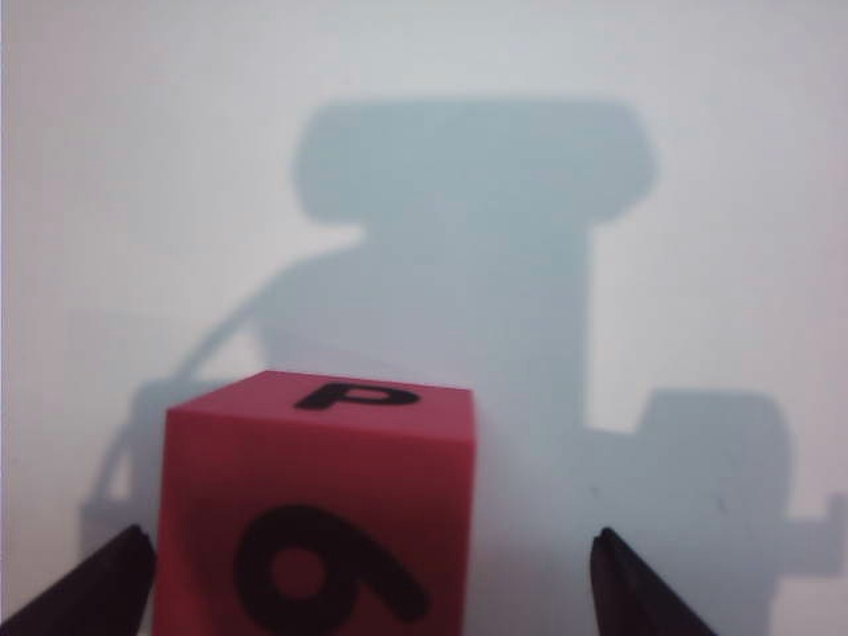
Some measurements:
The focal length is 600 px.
### Horizontal and vertical move so the jaws point at the red foam letter block? I need it in inches. Just the number. Positive means left and down.
[0.4, -0.2]

